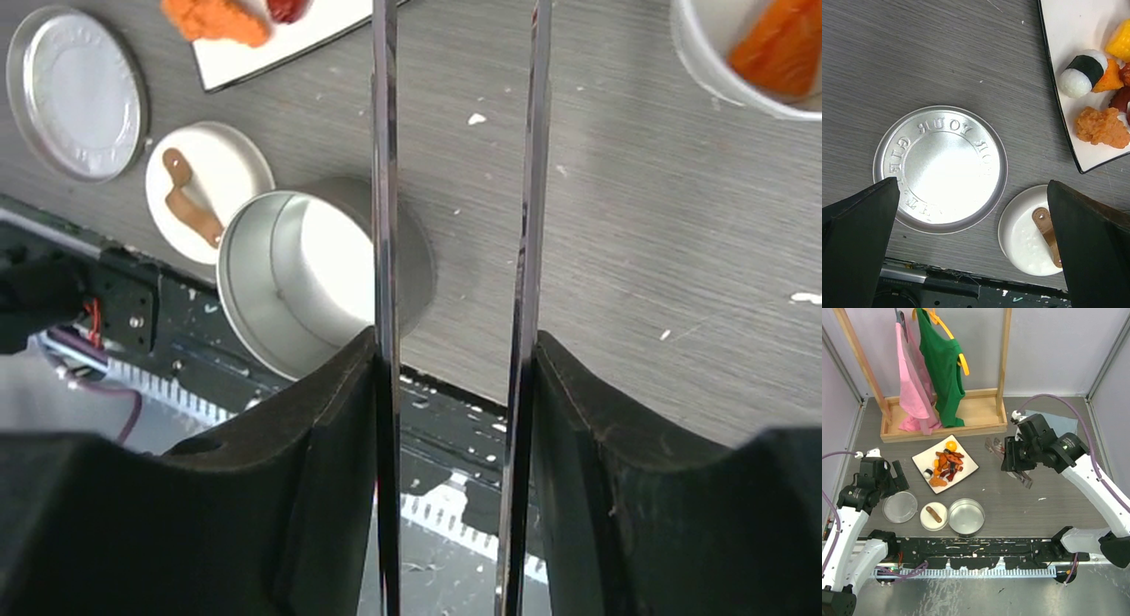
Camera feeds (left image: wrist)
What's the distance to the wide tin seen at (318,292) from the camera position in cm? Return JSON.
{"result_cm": 45.0}

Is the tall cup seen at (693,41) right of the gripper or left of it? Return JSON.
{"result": "right"}

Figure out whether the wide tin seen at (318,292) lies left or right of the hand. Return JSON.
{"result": "left"}

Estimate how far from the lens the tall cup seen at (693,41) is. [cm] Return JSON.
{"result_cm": 19.1}

